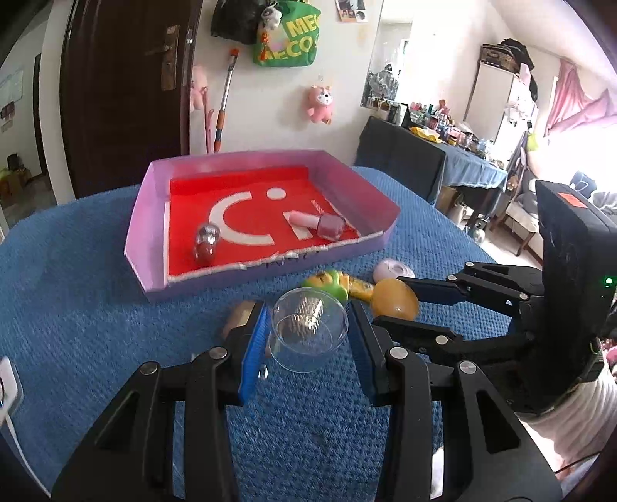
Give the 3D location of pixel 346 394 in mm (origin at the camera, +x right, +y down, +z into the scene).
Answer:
(33, 124, 170)

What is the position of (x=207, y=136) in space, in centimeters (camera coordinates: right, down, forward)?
(-50.8, -55.9, 105.2)

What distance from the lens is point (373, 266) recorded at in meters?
0.301

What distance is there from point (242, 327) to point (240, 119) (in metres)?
1.313

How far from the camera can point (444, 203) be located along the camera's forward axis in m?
1.914

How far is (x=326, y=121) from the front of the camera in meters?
1.284

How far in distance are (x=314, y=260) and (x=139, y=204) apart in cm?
21.5

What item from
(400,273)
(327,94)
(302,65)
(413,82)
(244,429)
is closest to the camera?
(244,429)

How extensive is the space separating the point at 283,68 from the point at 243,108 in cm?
32.0

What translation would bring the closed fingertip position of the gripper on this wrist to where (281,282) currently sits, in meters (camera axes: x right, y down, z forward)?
(-0.027, 0.004, 0.127)

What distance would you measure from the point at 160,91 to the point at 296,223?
80.9 centimetres

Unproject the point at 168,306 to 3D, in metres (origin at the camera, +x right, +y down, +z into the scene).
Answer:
(-0.139, 0.060, 0.204)

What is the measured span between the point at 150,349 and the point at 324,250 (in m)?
0.202

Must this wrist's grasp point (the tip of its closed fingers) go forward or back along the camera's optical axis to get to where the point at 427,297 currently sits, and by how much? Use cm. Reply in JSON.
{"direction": "forward", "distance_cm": 3.2}

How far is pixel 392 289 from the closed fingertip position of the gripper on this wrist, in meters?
0.068

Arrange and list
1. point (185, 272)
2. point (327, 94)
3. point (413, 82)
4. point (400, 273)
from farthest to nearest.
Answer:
point (413, 82)
point (327, 94)
point (400, 273)
point (185, 272)

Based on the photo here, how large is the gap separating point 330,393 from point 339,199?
31.7 centimetres

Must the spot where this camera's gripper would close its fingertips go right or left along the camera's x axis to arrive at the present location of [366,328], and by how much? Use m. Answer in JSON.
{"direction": "right", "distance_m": 0.025}

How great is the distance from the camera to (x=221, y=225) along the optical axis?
31.5 centimetres

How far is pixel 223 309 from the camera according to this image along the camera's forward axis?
8.55 inches

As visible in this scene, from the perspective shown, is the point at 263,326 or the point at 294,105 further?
the point at 294,105

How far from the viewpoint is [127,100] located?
61.4 centimetres

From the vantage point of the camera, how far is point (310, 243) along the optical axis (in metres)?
0.316

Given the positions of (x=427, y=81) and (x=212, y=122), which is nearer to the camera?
(x=212, y=122)

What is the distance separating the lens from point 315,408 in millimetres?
158

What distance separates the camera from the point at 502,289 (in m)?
0.129

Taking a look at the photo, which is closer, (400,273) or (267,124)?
(400,273)
